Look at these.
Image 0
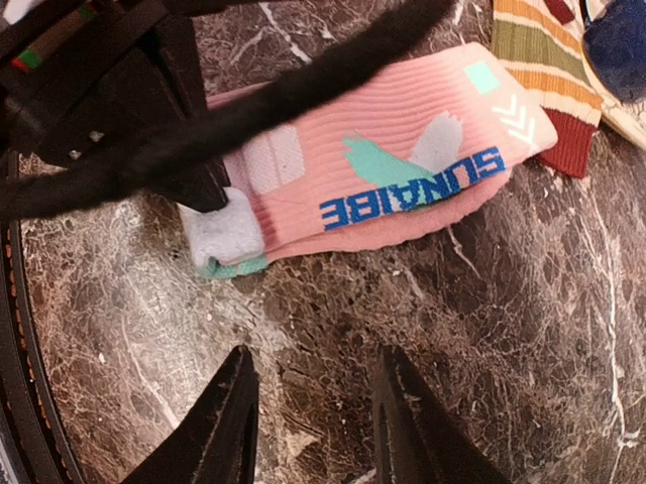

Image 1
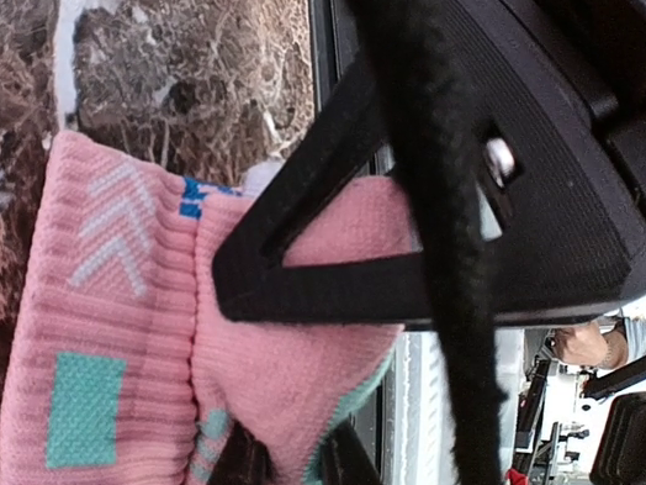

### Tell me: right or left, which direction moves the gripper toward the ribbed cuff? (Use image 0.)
Right

